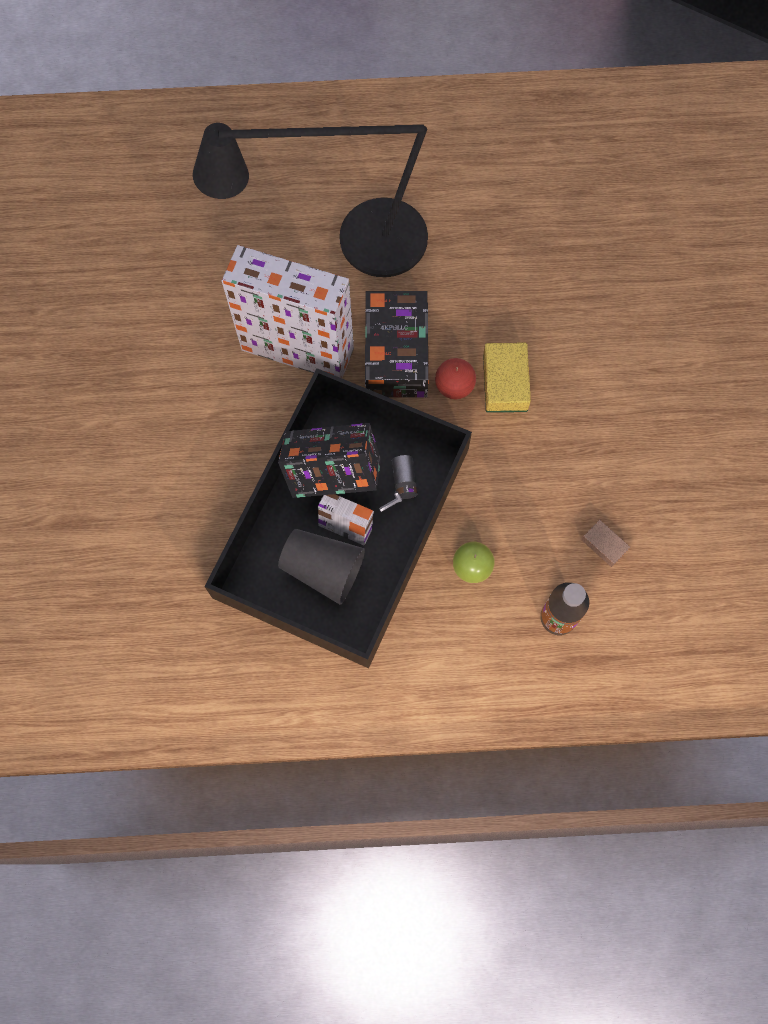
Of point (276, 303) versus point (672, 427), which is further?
point (672, 427)

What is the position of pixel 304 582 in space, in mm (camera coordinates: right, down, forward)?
(-117, 104, 1603)

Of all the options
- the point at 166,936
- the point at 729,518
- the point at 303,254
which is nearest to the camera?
the point at 729,518

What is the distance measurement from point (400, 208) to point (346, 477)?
53.2 cm

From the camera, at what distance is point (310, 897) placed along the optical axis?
217.7 centimetres

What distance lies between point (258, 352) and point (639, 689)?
0.792 meters

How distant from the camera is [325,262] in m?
1.823

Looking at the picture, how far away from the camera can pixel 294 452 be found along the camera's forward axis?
5.173ft

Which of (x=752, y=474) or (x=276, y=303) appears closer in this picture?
(x=276, y=303)

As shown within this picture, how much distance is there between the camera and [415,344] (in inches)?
67.02

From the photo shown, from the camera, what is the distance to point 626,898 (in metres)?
2.173

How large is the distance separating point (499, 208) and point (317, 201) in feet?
1.018

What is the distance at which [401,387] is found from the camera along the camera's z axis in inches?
67.34

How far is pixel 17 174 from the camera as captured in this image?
187.9 centimetres

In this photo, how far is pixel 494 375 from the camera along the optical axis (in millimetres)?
1714

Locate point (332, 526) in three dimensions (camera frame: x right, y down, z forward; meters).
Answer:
(-0.078, 0.022, 1.653)

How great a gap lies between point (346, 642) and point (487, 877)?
32.42 inches
